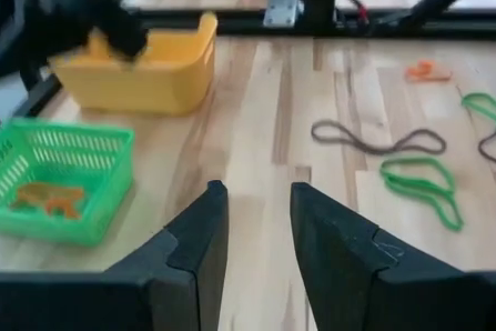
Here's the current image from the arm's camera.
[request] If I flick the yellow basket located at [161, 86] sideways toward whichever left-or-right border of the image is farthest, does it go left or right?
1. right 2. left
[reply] 1
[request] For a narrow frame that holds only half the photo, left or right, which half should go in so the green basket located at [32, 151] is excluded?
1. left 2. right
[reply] 2
